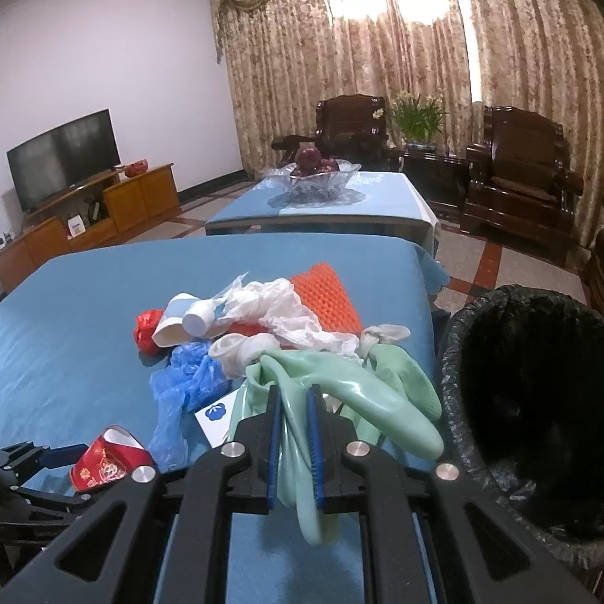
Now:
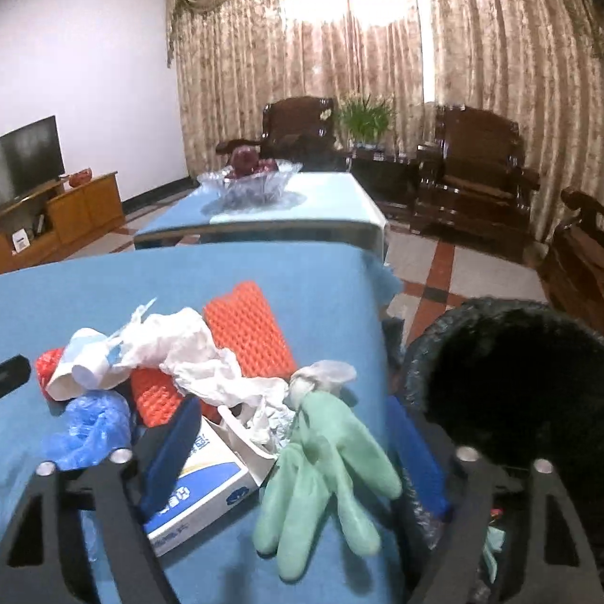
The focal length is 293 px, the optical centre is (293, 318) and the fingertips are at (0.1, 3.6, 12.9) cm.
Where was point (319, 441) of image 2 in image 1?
[384, 371]
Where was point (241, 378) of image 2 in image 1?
[324, 332]
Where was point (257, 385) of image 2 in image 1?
[336, 337]
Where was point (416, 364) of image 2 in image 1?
[455, 328]
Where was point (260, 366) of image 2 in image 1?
[336, 326]
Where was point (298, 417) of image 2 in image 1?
[366, 362]
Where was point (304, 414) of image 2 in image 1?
[371, 359]
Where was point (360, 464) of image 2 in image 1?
[412, 390]
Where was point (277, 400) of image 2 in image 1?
[351, 350]
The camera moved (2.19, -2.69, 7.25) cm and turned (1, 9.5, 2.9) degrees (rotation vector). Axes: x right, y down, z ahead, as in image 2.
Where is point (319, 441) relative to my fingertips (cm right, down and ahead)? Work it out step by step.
Match in image 1: (384, 371)
Lens distortion: small
Corrected for the turn = (384, 371) rotated by (-1, -9.5, -2.9) degrees = (336, 371)
Parallax in y = 371 − 441 = -70 px
Pixels from centre = 371 − 318 = 53 px
Depth = (focal length × move down − pixels from centre × move ahead) / parallax = (293 × (-2.69) − 53 × 7.25) / (-70) = (-788.17 − 384.25) / (-70) = -1172.42 / (-70) = 16.7 cm
Right of the camera ≈ 1.6 cm
Down from the camera ≈ 7.5 cm
Offset = (right, down, depth) − fingertips = (1.6, 7.5, 16.7) − (0.1, 3.6, 12.9) = (1.5, 3.9, 3.8) cm
Is that point where the fingertips would close? no
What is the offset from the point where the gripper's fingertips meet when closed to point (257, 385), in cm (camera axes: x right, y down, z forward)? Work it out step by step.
Match in image 1: (336, 337)
Lens distortion: small
Corrected for the turn = (336, 337) rotated by (-1, -9.5, -2.9) degrees = (288, 341)
Parallax in y = 341 − 385 = -44 px
Pixels from centre = 341 − 318 = 23 px
Depth = (focal length × move down − pixels from centre × move ahead) / parallax = (293 × (-2.69) − 23 × 7.25) / (-44) = (-788.17 − 166.75) / (-44) = -954.92 / (-44) = 21.7 cm
Right of the camera ≈ -2.8 cm
Down from the camera ≈ 5.1 cm
Offset = (right, down, depth) − fingertips = (-2.8, 5.1, 21.7) − (0.1, 3.6, 12.9) = (-2.9, 1.5, 8.8) cm
Is that point where the fingertips would close? no
